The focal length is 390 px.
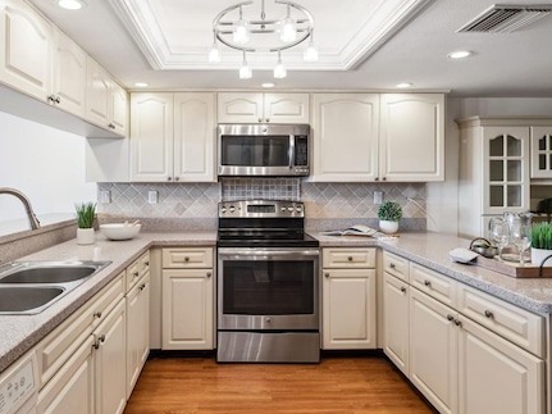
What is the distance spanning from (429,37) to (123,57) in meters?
1.80

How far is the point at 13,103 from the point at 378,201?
3.00 m

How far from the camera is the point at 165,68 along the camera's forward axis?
2.57 m

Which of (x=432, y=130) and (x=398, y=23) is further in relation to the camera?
(x=432, y=130)

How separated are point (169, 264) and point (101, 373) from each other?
1273mm

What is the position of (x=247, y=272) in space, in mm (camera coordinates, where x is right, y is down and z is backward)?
(-222, 481, -2942)

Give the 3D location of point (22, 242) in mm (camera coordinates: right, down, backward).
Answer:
(-1431, 203, -2075)

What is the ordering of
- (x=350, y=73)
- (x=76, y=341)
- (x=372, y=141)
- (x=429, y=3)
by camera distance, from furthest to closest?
(x=372, y=141) > (x=350, y=73) > (x=429, y=3) > (x=76, y=341)

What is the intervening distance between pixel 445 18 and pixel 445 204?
7.37 ft

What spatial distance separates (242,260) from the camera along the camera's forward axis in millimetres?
2930

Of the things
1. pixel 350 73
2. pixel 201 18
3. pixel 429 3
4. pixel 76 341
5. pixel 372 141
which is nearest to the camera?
pixel 76 341

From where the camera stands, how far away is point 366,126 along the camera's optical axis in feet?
11.2

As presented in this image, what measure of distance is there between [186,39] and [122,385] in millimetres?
2108

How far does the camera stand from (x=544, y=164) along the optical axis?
3.75 metres

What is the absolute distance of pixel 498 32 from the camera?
2.18m

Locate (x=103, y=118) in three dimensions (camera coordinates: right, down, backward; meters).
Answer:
(-1.18, -0.60, -2.51)

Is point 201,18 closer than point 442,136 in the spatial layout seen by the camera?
Yes

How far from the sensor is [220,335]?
2.93 m

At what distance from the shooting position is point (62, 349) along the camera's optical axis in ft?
4.11

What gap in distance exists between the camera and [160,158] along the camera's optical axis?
10.4 ft

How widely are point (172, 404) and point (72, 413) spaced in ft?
3.66

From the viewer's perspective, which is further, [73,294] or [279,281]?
[279,281]

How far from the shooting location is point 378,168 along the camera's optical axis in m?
3.44
